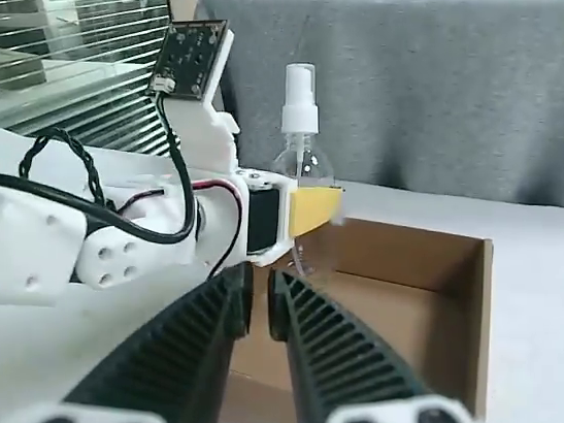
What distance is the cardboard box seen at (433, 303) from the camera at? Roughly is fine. Close to 31 cm.
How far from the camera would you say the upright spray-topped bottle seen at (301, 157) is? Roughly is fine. That's 29 cm.
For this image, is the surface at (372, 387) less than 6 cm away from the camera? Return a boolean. false
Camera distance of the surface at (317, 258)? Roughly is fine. Its depth is about 34 cm.
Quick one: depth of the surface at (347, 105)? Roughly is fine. Roughly 44 cm from the viewpoint.
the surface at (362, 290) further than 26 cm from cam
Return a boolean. true
